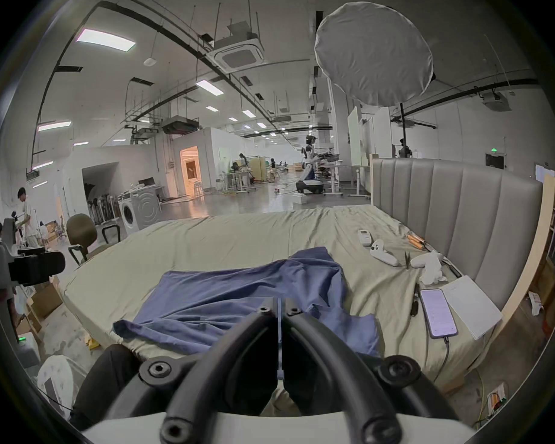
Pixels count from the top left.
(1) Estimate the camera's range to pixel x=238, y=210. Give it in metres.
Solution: 3.718
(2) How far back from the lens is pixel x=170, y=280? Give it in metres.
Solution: 0.511
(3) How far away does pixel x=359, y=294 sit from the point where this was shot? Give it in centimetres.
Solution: 39.3
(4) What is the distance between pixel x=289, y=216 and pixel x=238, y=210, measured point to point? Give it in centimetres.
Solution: 277.7
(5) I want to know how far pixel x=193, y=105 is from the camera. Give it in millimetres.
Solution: 6018
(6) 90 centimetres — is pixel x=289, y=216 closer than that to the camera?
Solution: no
